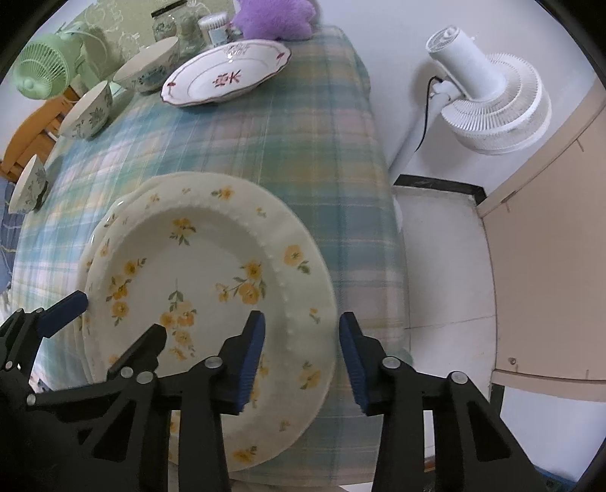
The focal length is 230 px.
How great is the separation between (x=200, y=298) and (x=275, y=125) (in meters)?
0.182

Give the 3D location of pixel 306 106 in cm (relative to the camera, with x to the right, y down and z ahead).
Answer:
(0.6, -16.8, 21.6)

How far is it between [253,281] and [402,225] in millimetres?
954

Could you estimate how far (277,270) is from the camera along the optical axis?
0.112 meters

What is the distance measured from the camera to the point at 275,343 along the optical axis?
0.114m

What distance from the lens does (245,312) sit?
4.94 inches

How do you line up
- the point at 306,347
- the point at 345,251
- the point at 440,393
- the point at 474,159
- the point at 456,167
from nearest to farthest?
the point at 440,393
the point at 306,347
the point at 345,251
the point at 474,159
the point at 456,167

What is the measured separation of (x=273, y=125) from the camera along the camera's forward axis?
210 mm

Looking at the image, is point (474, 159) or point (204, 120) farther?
point (474, 159)

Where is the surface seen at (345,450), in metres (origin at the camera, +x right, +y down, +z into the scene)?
(0.034, 0.149, 0.133)

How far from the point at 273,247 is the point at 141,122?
316mm

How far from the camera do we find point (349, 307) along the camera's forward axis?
162 mm

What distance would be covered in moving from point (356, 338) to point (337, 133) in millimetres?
192

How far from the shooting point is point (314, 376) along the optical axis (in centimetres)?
10.2

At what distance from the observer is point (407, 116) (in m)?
0.570

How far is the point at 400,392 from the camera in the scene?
61 millimetres

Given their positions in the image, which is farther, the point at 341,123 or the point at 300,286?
the point at 341,123

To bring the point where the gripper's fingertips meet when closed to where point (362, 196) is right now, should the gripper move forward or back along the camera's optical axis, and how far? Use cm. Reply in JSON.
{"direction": "forward", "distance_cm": 5.5}

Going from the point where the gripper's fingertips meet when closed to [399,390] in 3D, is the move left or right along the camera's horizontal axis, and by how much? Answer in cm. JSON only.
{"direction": "right", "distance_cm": 3.1}

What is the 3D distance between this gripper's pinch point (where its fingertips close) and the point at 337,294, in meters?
0.045

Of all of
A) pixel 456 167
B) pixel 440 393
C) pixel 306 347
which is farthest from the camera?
pixel 456 167

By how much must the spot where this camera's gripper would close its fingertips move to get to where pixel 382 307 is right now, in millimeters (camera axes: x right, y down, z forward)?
(58, -1, 32)

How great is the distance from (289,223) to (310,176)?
0.092 meters

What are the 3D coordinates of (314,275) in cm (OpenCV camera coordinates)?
(0.7, 0.8, 11.1)

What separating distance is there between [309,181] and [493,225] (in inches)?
44.54

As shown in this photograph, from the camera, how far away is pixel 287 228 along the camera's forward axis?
116 millimetres
